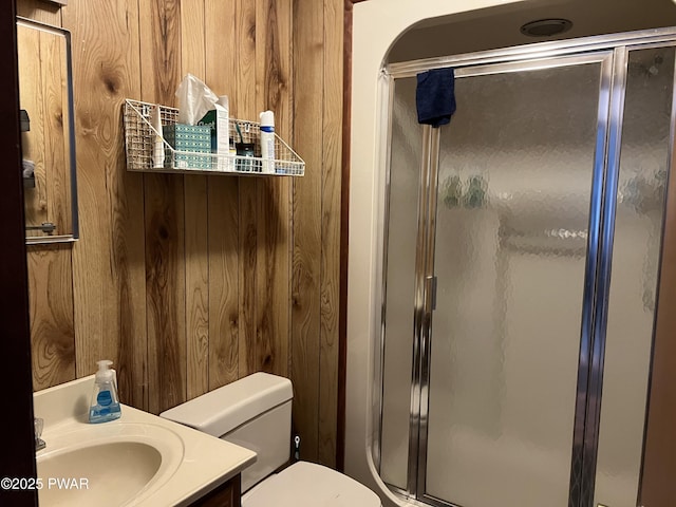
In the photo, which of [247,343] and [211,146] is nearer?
[211,146]

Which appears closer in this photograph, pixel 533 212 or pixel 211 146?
pixel 211 146

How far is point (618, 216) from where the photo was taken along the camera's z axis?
1.82 meters

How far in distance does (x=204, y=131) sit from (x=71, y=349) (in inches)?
27.3

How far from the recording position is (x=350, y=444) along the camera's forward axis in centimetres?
206

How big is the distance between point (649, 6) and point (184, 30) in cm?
160

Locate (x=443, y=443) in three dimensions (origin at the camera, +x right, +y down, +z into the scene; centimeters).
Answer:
(44, 79, 216)

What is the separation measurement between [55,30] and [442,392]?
181 centimetres

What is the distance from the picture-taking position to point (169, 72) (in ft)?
5.13

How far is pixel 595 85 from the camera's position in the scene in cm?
172

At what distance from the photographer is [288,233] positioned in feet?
6.87

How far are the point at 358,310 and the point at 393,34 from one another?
1.00 meters

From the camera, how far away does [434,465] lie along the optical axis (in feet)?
7.09

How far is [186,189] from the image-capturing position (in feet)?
5.41

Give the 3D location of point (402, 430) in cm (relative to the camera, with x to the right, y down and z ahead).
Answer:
(27, 73, 213)

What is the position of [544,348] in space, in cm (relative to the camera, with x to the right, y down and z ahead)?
(83, 38, 208)

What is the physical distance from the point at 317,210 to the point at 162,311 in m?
0.72

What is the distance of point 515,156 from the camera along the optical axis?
2.01 metres

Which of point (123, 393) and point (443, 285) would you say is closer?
point (123, 393)

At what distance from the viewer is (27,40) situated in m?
1.22

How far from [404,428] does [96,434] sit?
4.03ft
